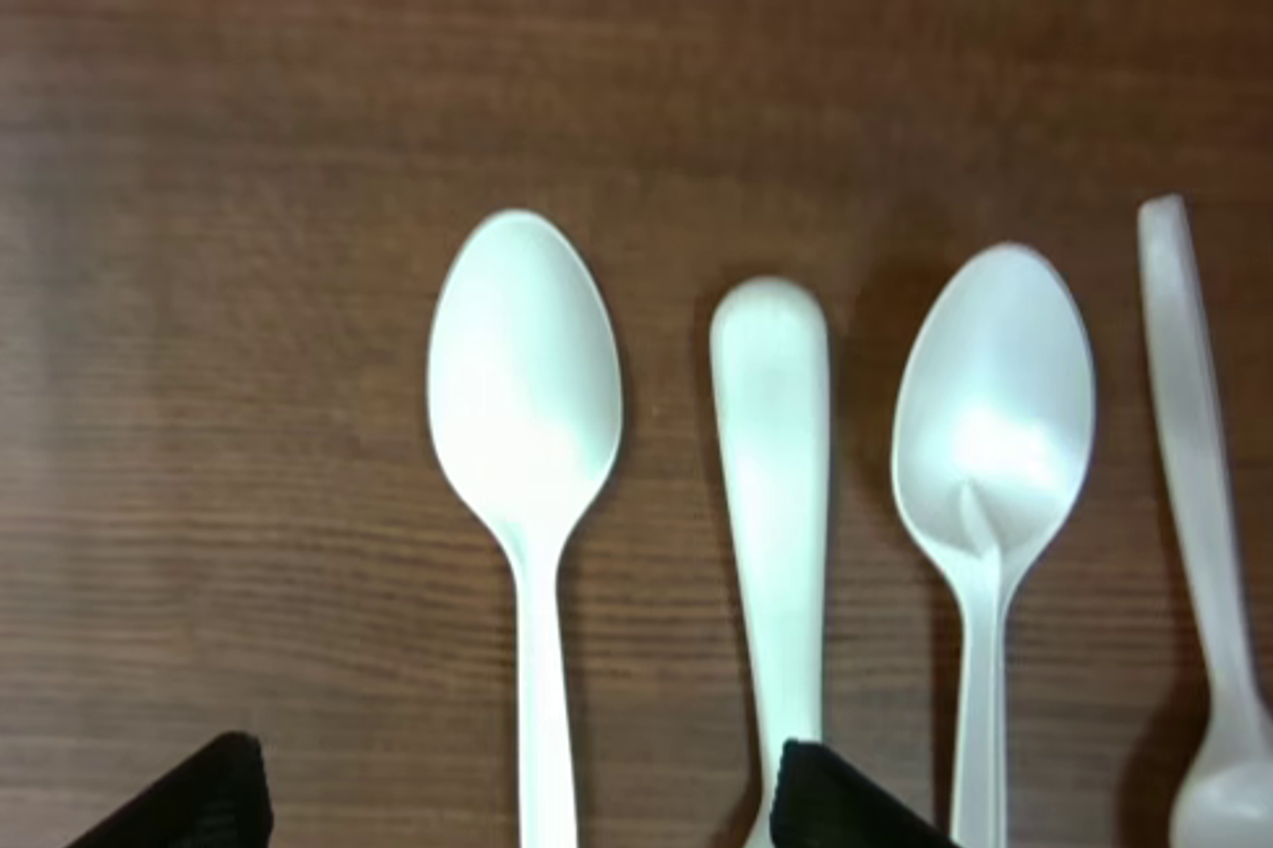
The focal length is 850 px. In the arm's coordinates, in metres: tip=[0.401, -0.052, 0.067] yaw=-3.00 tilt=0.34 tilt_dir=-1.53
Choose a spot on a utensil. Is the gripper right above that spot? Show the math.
Utensil: pixel (1266, 831)
Where the gripper would land: (506, 607)
Error right in the picture: about 0.150 m
Error up in the picture: about -0.042 m
Picture right, in the arm's axes = (cos(yaw), sin(yaw)) = (cos(-3.00), sin(-3.00)) = (-0.990, -0.141)
Picture up, in the arm's axes = (-sin(yaw), cos(yaw)) = (0.141, -0.990)
Move = error right * picture right + error up * picture up = 0.150 * (-0.990, -0.141) + (-0.042) * (0.141, -0.990) = (-0.154, 0.020) m
Target = tip + move = (0.401, -0.052) + (-0.154, 0.020) = (0.247, -0.032) m
Distance to move = sqrt((-0.154)^2 + 0.020^2) = 0.155 m
Lined up (within 0.02 m)? 0.155 >= 0.02, so no
